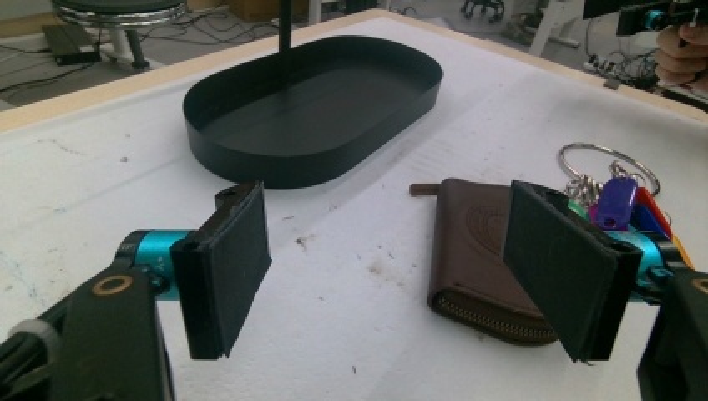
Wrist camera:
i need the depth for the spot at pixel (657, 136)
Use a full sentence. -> The distance from the camera to the spot at pixel (657, 136) comes out to 0.415 m.
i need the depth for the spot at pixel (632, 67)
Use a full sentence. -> The distance from the camera to the spot at pixel (632, 67) comes out to 2.471 m.
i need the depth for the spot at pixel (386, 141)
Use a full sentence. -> The distance from the camera to the spot at pixel (386, 141) comes out to 0.329 m.
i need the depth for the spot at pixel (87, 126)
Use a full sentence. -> The distance from the camera to the spot at pixel (87, 126) comes out to 0.301 m.
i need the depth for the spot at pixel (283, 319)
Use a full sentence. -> The distance from the camera to the spot at pixel (283, 319) comes out to 0.192 m.
